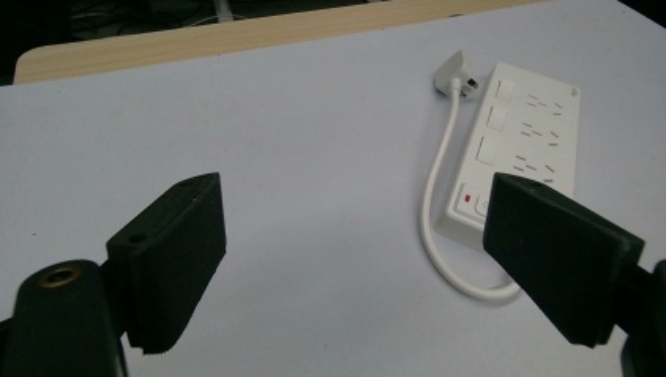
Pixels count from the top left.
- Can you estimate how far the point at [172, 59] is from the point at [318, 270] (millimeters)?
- 314 millimetres
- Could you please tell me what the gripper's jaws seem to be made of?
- Black plastic or rubber
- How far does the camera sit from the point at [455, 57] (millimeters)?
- 345 millimetres
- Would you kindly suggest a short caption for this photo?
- Gripper facing a white power strip
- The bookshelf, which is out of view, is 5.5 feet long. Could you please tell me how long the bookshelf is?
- The bookshelf is 5.5 feet long.
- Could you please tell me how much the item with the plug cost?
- Sorry, the photo can't show its price.
